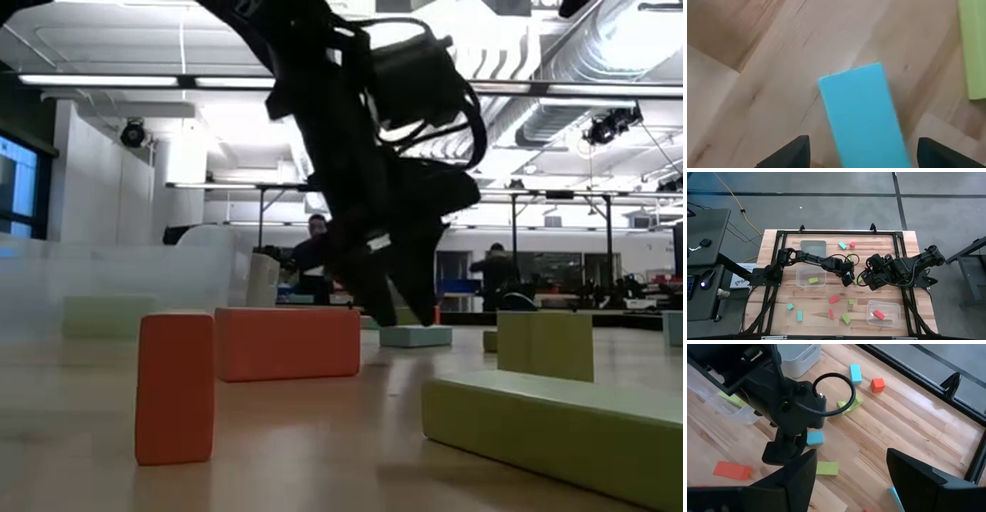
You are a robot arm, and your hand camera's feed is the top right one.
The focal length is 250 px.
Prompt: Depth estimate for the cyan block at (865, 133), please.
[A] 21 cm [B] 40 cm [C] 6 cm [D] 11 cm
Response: D

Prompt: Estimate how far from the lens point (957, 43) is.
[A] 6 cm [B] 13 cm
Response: B

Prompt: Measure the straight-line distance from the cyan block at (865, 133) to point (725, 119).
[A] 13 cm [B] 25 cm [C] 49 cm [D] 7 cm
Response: D

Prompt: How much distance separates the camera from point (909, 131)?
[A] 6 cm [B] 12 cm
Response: B

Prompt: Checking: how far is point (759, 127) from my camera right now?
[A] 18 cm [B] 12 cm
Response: B

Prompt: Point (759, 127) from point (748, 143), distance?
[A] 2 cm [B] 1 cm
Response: B

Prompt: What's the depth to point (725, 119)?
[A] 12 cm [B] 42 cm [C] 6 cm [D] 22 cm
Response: A

